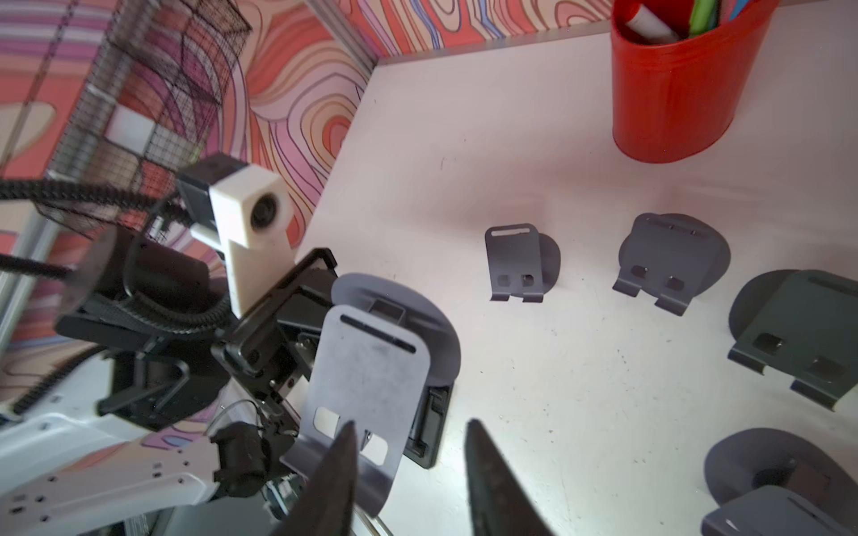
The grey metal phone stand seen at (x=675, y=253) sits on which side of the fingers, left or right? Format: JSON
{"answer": "right"}
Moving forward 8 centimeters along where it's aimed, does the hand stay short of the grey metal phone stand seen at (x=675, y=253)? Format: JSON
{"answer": true}
